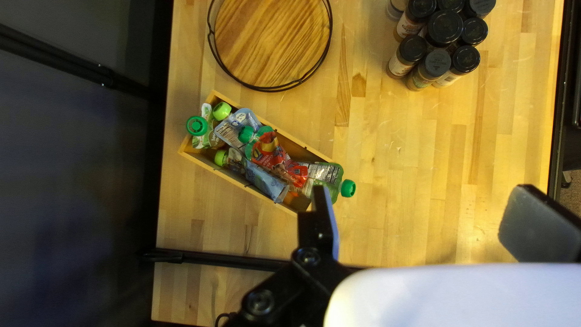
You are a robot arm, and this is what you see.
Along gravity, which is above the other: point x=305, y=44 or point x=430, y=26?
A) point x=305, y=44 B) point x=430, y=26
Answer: B
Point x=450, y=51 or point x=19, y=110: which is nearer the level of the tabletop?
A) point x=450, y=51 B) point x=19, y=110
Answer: A
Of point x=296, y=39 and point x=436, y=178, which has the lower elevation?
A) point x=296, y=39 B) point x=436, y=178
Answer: B
